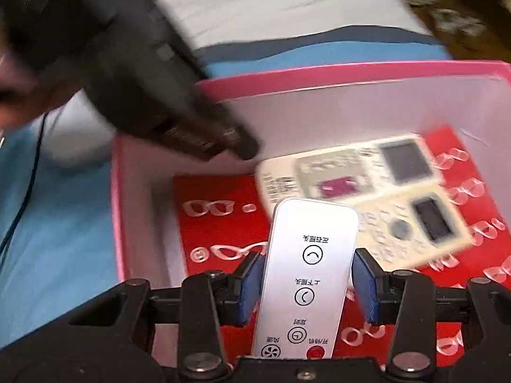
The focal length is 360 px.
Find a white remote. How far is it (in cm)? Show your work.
Pixel: (312, 239)
Edge pixels: (264, 275), (346, 288)
Apparent size = √((346 − 264)² + (288 − 275)²) = 83 px
Physical size ≈ 3.1 cm
Distance = focal length × physical size ÷ apparent size = 360 × 3.1 ÷ 83 = 13.4 cm
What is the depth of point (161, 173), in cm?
23.5
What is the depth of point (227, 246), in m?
0.235
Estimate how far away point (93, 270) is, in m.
0.228
